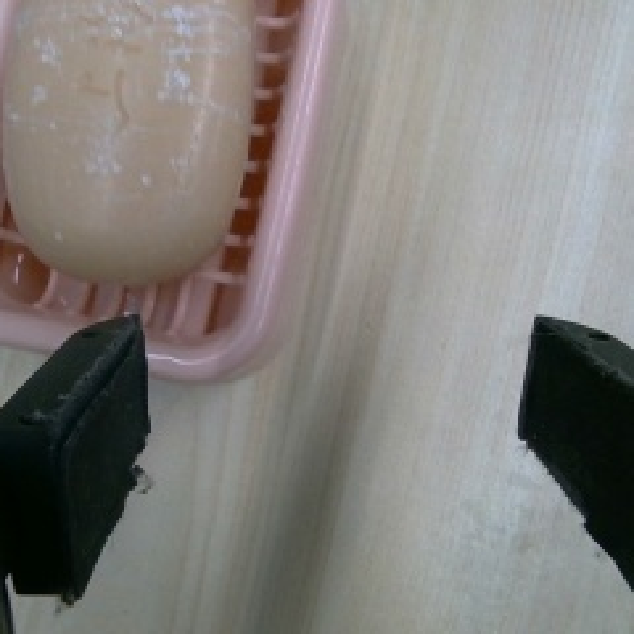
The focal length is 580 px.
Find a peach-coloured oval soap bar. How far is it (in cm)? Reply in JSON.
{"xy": [128, 88], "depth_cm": 12.2}
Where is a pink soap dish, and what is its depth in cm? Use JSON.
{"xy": [204, 350], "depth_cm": 13.0}
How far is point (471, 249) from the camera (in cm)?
15.9
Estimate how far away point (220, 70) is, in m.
0.124
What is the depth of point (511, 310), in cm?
15.8
